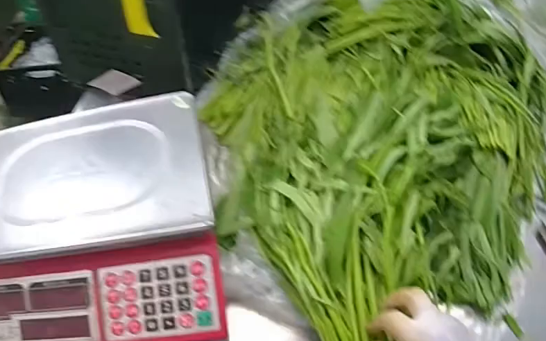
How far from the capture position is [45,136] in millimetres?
477

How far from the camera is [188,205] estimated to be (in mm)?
421

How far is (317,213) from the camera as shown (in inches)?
17.11

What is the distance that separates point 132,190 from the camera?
0.431 meters

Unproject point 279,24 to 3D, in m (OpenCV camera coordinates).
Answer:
(0.021, -0.262, 0.737)

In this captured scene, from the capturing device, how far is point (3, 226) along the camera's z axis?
0.391 m

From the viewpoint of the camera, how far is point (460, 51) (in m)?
0.629

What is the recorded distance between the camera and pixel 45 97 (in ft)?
5.460

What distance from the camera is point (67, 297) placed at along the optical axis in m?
0.390

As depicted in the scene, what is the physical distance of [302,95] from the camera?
0.649m
